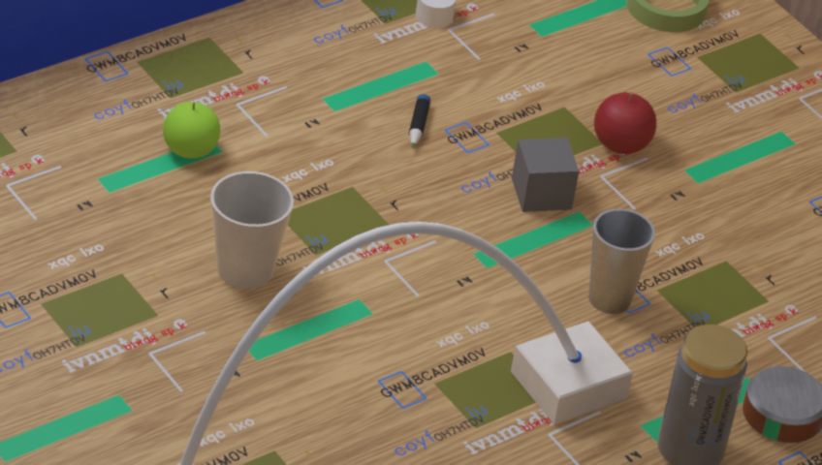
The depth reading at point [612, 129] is 3.45 meters.
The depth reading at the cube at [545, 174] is 3.36 meters.
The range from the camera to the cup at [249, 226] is 3.18 meters.
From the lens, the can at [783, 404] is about 3.16 meters away.
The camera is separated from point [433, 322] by 3.25 meters.
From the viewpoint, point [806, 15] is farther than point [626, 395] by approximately 0.59 meters.
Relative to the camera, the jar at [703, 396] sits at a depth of 3.05 meters.
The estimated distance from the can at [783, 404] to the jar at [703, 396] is 0.15 meters.
